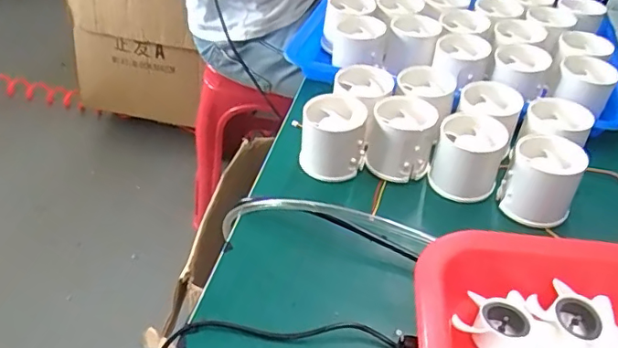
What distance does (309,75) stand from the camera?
571mm

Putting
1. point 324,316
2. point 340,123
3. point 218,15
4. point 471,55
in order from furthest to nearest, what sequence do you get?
point 218,15
point 471,55
point 340,123
point 324,316

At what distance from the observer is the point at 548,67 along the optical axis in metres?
0.517

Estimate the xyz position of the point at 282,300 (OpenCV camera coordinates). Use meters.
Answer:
(-0.018, 0.086, 0.362)

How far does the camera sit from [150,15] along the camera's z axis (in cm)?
144.9

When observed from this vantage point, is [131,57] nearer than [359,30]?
No

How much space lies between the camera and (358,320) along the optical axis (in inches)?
13.65

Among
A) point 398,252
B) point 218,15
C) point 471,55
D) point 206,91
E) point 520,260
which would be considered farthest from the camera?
point 206,91

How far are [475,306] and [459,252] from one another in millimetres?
29

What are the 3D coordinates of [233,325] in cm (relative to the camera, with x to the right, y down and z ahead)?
(-4.8, 9.7, 34.3)

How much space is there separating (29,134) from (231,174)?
3.997 feet

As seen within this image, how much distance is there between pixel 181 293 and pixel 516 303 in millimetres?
590

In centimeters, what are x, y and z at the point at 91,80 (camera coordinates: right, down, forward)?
(-63.7, -27.2, 160.8)

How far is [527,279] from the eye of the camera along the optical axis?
0.901 ft

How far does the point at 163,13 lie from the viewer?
1.437 meters

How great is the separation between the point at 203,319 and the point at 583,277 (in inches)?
8.74

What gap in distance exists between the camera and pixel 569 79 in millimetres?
507

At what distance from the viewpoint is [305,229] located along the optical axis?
16.72 inches

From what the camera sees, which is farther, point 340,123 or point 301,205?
point 340,123

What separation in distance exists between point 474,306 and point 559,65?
330 mm

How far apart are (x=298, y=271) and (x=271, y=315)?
46mm

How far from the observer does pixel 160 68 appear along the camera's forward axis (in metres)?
1.525

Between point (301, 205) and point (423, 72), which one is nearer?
point (301, 205)
